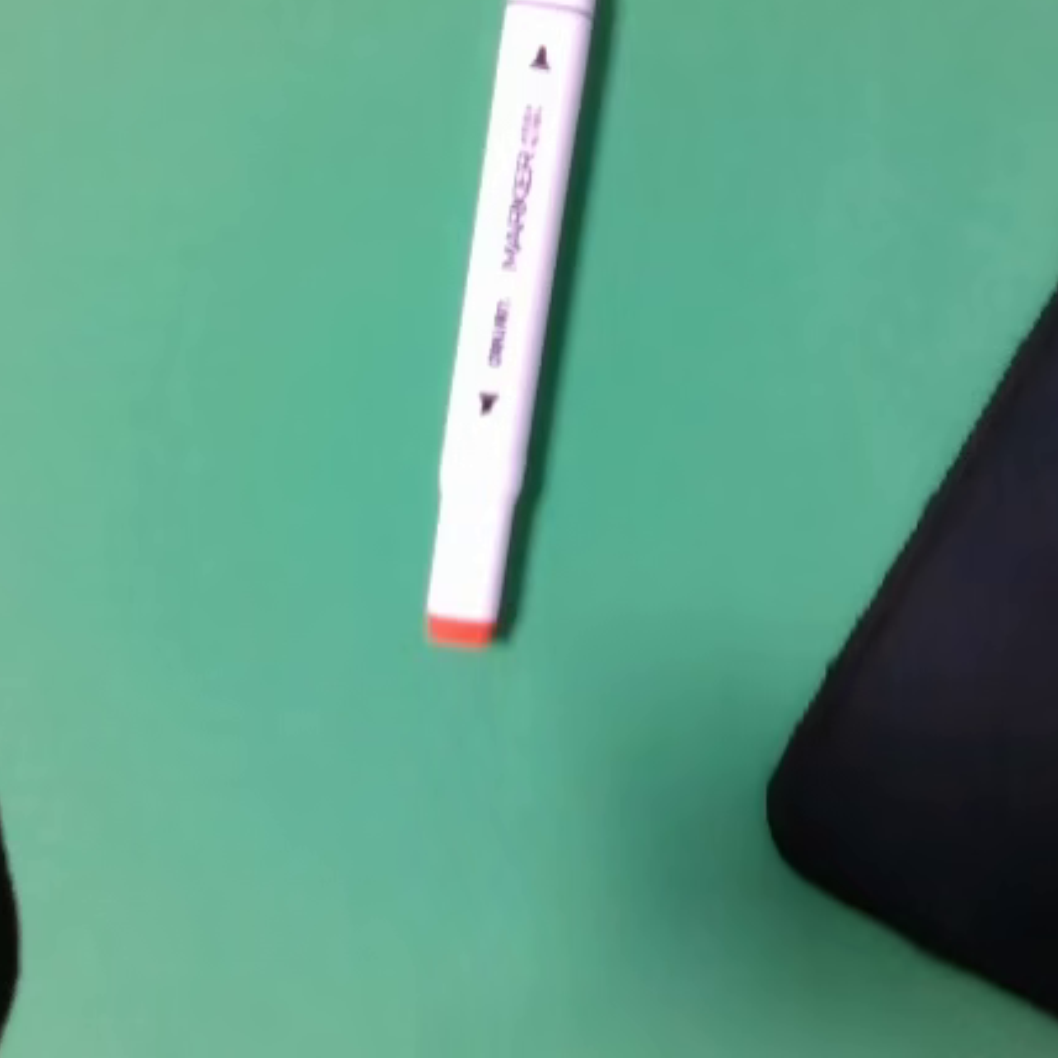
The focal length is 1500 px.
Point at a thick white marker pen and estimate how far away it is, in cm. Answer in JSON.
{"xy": [542, 33], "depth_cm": 27.6}
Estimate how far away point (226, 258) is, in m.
0.29
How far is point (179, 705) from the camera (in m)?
0.30
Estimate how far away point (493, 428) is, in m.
0.28
